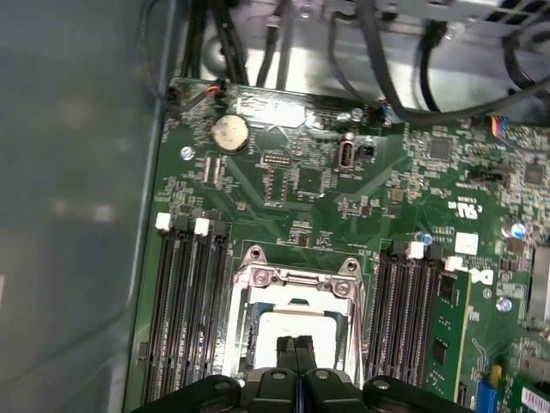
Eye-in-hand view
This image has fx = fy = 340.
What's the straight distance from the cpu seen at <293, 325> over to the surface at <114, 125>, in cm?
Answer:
Around 13.5 centimeters
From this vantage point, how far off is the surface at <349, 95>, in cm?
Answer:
Around 21.4 centimeters
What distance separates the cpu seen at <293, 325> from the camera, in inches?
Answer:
Around 7.4 inches
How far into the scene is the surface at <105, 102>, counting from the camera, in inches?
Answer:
Around 5.4 inches
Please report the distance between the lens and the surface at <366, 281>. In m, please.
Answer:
Around 0.199 meters
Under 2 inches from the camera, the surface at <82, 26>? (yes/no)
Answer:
No
